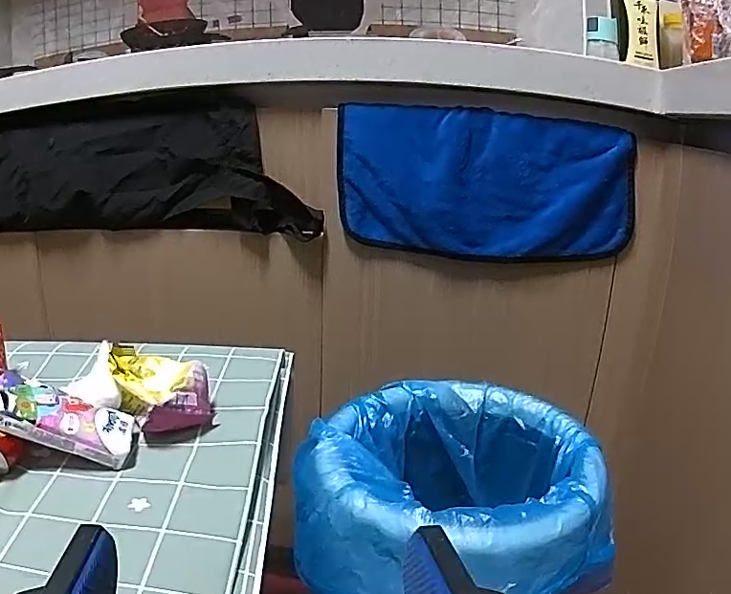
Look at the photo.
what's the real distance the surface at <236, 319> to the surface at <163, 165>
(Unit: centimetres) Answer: about 22.3 centimetres
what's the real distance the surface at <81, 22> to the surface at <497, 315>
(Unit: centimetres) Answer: about 118.9 centimetres
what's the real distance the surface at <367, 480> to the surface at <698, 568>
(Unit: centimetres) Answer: about 32.9 centimetres
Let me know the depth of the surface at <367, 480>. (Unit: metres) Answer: about 0.386 metres
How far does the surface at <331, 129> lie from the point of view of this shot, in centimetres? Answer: about 67.2 centimetres
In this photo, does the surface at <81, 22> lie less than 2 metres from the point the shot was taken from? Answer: yes
